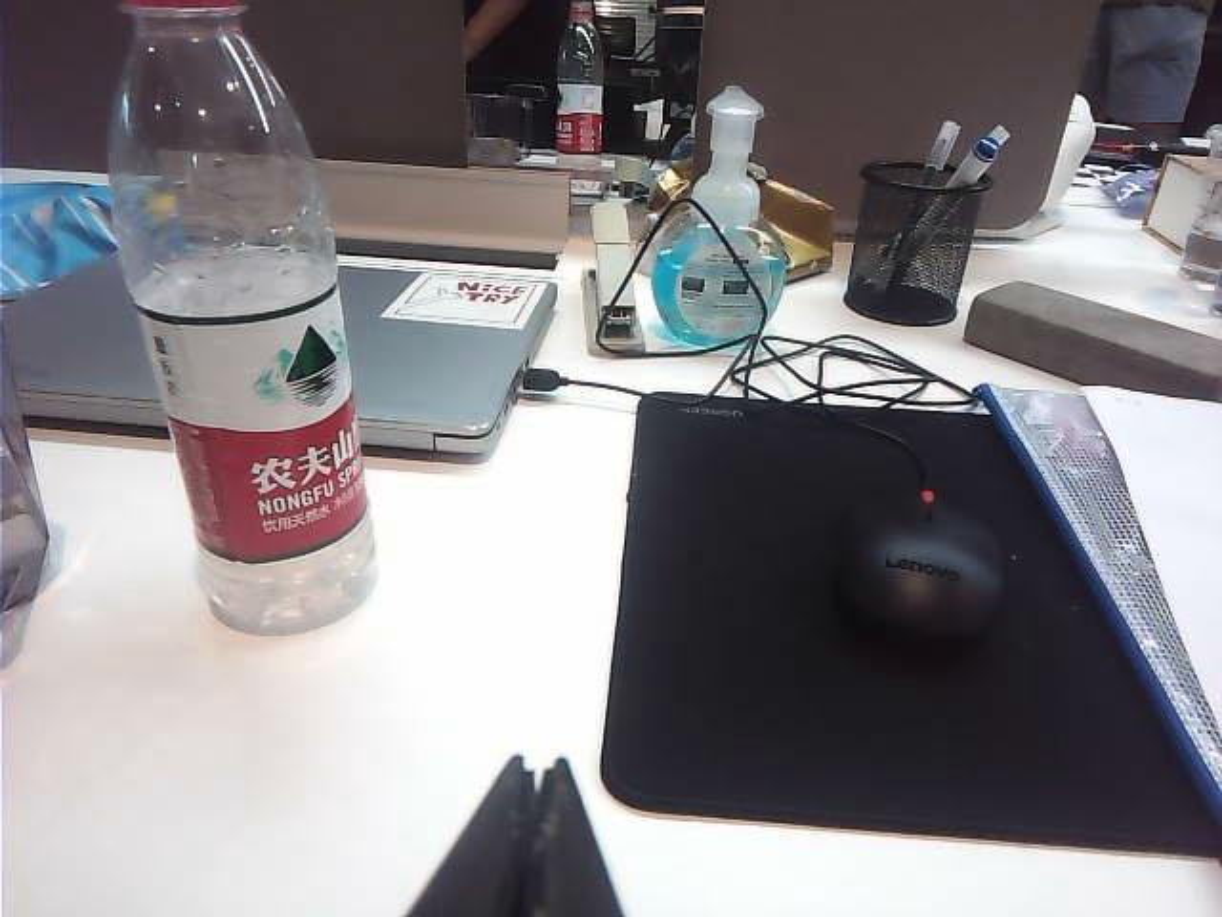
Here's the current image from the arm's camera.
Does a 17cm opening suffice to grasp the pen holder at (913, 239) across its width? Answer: yep
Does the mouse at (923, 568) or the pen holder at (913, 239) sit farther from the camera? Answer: The pen holder lies farther out.
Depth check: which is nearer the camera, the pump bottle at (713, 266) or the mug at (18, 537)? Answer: It looks like the mug is nearer.
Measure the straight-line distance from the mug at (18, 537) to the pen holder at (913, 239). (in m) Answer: Estimated: 0.554m.
